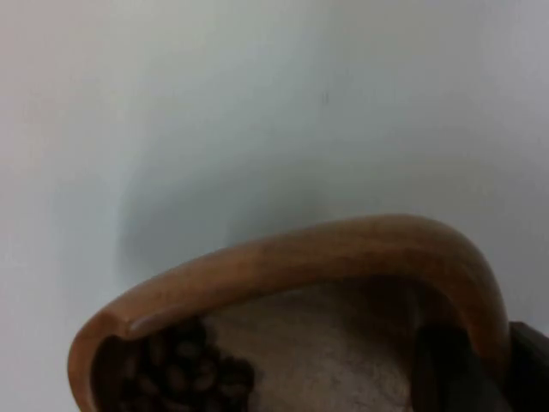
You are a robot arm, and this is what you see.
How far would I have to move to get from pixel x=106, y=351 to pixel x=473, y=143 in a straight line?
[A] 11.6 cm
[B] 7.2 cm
[A]
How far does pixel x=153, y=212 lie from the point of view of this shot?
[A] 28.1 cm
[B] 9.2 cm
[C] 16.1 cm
[C]
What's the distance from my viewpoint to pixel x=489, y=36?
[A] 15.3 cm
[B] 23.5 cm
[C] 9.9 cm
[A]
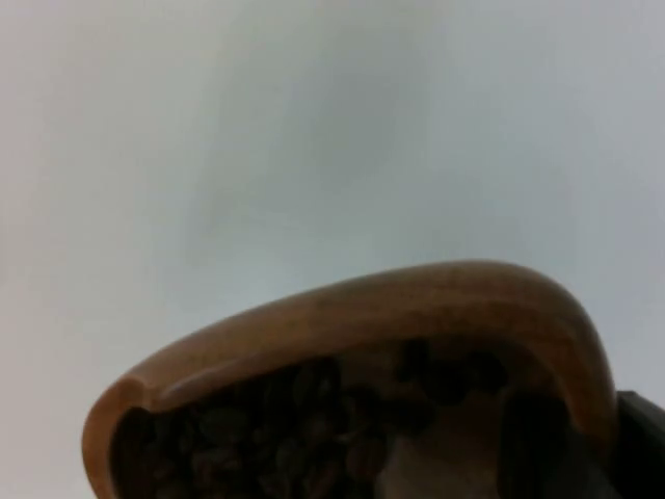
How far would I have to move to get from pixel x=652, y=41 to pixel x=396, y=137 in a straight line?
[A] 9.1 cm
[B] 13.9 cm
[B]
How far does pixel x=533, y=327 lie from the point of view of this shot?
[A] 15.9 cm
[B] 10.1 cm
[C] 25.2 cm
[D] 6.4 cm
[B]
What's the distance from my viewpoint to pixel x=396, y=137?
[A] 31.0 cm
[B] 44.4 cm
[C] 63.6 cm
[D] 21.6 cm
[A]
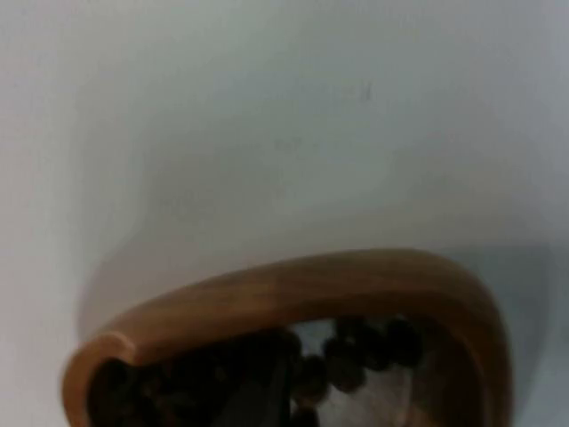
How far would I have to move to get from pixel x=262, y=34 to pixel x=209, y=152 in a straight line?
2.8 cm
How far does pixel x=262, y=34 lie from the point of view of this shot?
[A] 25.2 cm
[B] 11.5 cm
[B]
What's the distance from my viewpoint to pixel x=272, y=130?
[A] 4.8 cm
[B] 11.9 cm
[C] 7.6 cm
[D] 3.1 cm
[B]
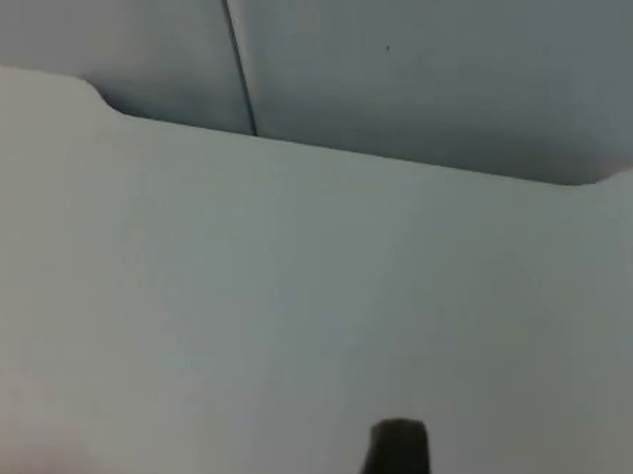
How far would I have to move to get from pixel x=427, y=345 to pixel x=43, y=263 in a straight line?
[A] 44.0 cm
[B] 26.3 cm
[B]
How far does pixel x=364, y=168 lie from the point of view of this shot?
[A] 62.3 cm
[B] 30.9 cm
[A]
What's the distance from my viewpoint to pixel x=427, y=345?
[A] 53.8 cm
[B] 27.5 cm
[A]
